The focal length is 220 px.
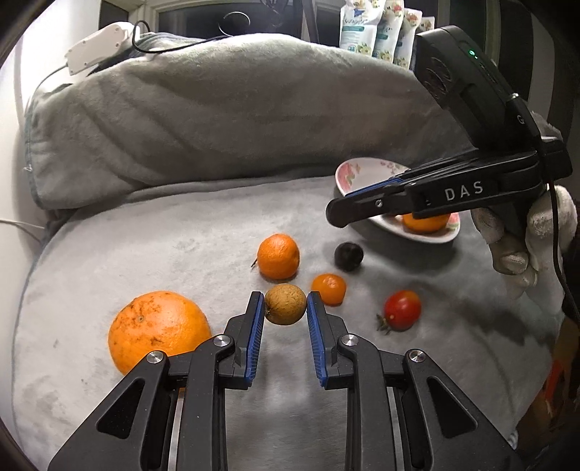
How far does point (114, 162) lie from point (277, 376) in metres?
0.301

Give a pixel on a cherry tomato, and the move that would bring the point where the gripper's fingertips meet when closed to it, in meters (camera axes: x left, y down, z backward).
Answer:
(402, 310), offset (-0.089, 0.018, -0.016)

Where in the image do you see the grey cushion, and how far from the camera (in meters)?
[181,246], 0.205 meters

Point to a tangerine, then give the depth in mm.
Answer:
(278, 256), 171 mm

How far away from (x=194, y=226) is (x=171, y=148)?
103mm

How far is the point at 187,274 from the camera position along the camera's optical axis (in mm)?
184

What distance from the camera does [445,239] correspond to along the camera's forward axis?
7.78 inches

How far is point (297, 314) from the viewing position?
0.389 ft

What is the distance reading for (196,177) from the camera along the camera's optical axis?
0.903 ft

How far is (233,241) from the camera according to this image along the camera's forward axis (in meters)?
0.216

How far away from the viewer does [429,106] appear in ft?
0.902

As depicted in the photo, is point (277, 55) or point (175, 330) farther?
point (277, 55)

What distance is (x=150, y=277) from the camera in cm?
17.6

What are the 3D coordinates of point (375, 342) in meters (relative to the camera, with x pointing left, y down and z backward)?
(-0.069, 0.078, -0.149)

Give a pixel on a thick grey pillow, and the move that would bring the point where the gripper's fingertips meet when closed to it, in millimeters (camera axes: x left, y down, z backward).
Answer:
[217, 120], offset (78, -172, -88)

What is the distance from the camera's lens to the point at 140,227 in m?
0.220

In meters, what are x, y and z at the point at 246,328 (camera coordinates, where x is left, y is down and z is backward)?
(0.017, 0.037, -0.087)

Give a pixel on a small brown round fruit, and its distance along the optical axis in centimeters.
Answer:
(285, 308), 11.6 centimeters

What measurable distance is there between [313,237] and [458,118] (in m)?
0.177

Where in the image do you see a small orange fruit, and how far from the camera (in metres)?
(329, 288), 0.166 metres

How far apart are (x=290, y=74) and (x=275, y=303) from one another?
0.236 meters

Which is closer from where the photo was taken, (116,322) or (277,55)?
(116,322)

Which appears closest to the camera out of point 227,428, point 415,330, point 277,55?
point 227,428
